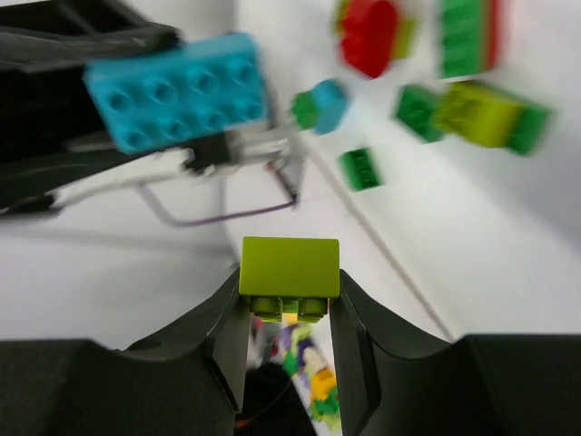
Question: If the arm adds an item to the left end of the row formed by the red lego at [369, 22] and the yellow-green brick at [279, 267], which one does it go next to, the yellow-green brick at [279, 267] or the red lego at [369, 22]?
Answer: the yellow-green brick

Question: Tap the yellow-green brick at [279, 267] on its right side, camera view. Does the yellow-green brick at [279, 267] end up farther or closer, relative to the red lego at [369, 22]?
Answer: farther

Question: If the image is read out row by row starting from the top, is the yellow-green brick at [279, 267] reached before the red lego at [369, 22]?
Answer: no

Question: Which statement about distance from the camera is true: the red lego at [369, 22] is nearer or the yellow-green brick at [279, 267] is nearer?
Answer: the yellow-green brick is nearer

Question: When painting this scene from back to front, would the red lego at [369, 22] be painted after the yellow-green brick at [279, 267]?
Answer: no

